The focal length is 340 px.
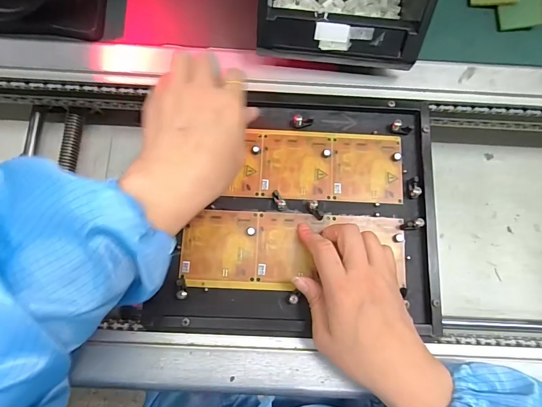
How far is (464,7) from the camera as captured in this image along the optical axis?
1.248 ft

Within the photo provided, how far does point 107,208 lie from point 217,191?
0.281ft

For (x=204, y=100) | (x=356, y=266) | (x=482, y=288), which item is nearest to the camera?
(x=204, y=100)

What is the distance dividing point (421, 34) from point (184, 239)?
0.289 meters

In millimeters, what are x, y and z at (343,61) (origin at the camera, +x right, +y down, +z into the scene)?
(71, -139, 339)

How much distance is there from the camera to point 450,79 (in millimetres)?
361

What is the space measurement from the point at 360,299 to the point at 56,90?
0.365 m

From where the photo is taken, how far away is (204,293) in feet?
1.053

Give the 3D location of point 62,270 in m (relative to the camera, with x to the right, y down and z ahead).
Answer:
(-0.126, 0.040, 0.209)

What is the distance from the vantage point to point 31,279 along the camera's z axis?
207mm

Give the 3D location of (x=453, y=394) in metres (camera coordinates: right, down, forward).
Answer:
(0.134, 0.141, 0.253)

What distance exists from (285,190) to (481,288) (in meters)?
0.295

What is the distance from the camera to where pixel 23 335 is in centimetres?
19.9

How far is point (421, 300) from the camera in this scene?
0.323m

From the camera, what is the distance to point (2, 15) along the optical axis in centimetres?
34.5

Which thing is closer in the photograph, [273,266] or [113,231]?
[113,231]

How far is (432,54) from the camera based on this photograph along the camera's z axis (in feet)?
1.239

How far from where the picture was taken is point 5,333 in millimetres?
194

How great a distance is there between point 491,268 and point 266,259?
0.308m

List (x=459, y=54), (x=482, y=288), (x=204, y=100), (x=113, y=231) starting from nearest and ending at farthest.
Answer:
(x=113, y=231) → (x=204, y=100) → (x=459, y=54) → (x=482, y=288)

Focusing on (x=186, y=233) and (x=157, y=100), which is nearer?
(x=157, y=100)

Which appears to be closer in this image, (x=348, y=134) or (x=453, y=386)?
(x=453, y=386)

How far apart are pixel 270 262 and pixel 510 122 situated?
12.46 inches
